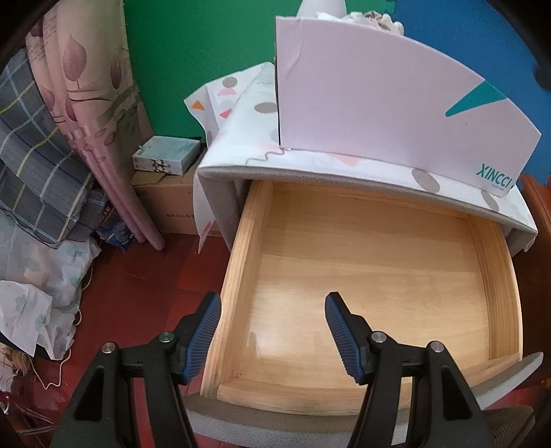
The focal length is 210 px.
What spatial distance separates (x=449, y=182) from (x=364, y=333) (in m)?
0.188

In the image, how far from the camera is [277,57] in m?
0.108

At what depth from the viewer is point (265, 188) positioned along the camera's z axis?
27.5cm

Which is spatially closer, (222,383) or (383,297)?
(222,383)

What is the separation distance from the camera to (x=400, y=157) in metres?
0.156

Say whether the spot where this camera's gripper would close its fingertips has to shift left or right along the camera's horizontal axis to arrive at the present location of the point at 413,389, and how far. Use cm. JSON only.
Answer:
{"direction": "right", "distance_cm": 5.8}

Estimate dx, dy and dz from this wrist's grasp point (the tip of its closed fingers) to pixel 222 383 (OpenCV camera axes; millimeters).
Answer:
(-41, 88, 12)

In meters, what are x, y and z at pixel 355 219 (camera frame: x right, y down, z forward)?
(0.127, -0.027, 0.306)

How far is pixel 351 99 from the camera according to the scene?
0.125 metres

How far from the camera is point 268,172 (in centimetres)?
16.8

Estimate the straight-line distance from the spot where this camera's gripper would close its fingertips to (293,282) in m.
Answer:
0.135

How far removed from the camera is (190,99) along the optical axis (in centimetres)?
38.0

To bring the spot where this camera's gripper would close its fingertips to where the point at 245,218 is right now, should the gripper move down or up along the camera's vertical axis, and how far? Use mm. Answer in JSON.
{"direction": "up", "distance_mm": 54}

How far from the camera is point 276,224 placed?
0.306 m

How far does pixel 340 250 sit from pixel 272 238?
95 mm

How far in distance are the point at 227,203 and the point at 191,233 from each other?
50.6cm

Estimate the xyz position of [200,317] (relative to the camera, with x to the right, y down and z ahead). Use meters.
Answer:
(-0.032, 0.036, 0.086)

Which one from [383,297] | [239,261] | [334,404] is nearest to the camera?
[334,404]

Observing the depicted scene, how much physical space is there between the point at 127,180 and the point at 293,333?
485 mm

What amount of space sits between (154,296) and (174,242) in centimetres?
19.5

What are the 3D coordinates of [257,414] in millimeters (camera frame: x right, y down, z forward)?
(-11, 131, 115)

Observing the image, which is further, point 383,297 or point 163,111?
point 163,111

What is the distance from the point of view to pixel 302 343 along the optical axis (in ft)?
0.729

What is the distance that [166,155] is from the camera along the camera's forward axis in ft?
1.685

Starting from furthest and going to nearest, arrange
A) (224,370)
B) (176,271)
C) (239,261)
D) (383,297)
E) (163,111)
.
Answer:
(176,271) > (163,111) > (383,297) > (239,261) > (224,370)

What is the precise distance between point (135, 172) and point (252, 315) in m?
0.569
